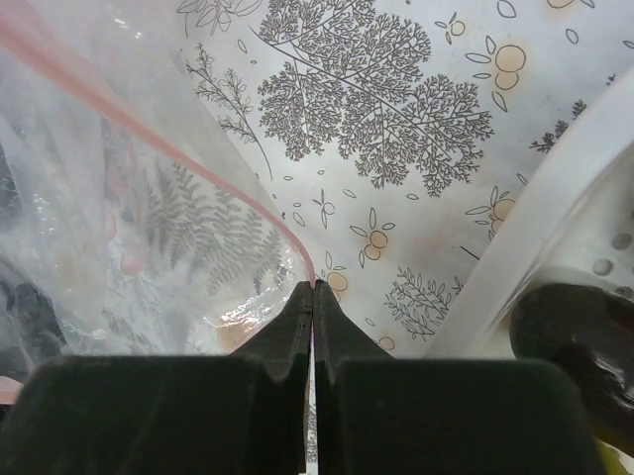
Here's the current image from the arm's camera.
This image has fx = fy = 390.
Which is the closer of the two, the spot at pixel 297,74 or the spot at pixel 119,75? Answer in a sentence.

Between the spot at pixel 297,74 and the spot at pixel 119,75, the one closer to the camera is the spot at pixel 297,74.

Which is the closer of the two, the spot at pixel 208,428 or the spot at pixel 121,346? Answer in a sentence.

Between the spot at pixel 208,428 and the spot at pixel 121,346, the one closer to the camera is the spot at pixel 208,428.

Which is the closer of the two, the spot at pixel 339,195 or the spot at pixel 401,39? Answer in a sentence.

Between the spot at pixel 339,195 and the spot at pixel 401,39, the one closer to the camera is the spot at pixel 401,39.

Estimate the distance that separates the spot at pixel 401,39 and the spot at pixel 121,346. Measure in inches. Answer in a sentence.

Measured point to point, the spot at pixel 401,39 and the spot at pixel 121,346 are 13.6 in apart.

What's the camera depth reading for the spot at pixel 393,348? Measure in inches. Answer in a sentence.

Measured from the camera, the spot at pixel 393,348 is 8.3 in away.

